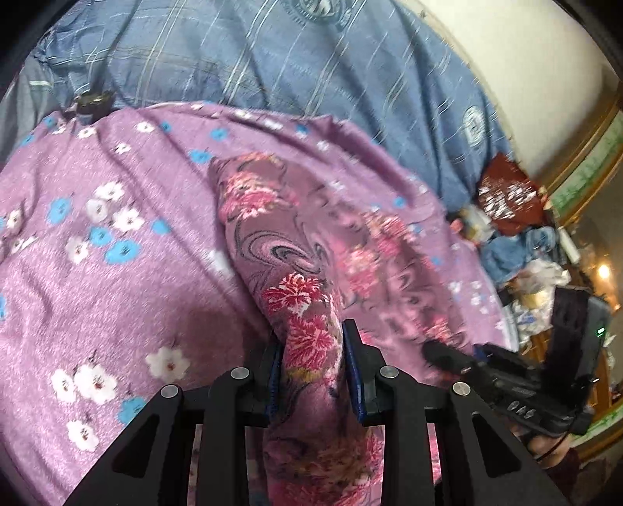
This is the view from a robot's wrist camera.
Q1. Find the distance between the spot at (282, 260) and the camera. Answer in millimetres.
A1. about 117 mm

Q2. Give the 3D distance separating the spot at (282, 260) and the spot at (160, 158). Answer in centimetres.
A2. about 16.7 cm

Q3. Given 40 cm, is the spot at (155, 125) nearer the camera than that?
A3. yes

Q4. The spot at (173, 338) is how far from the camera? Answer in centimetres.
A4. about 11.3 cm

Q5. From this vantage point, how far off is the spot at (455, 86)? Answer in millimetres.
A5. about 339 mm

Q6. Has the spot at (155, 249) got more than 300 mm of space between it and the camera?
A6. no

